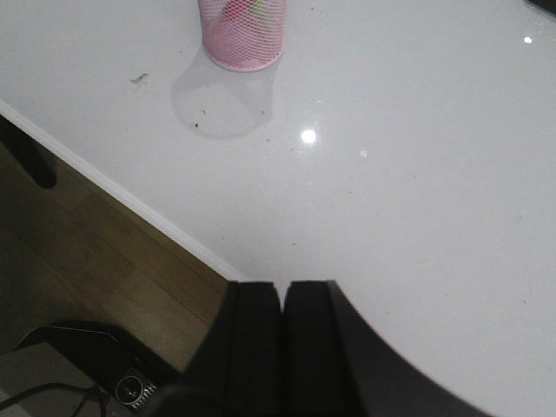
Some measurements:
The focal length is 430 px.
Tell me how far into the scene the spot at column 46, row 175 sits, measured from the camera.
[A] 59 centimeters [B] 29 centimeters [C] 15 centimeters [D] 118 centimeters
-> [D]
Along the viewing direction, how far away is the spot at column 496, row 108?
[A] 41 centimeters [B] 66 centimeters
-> [A]
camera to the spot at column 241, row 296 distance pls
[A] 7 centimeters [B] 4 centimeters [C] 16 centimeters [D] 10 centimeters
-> [D]
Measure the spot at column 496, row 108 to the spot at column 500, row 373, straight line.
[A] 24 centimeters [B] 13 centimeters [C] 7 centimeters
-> [A]
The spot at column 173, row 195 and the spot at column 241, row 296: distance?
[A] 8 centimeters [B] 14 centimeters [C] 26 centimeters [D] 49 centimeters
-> [C]
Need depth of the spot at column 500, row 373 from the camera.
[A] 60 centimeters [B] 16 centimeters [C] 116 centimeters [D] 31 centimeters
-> [D]
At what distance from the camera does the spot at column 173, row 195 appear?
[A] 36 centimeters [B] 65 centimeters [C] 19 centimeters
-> [A]
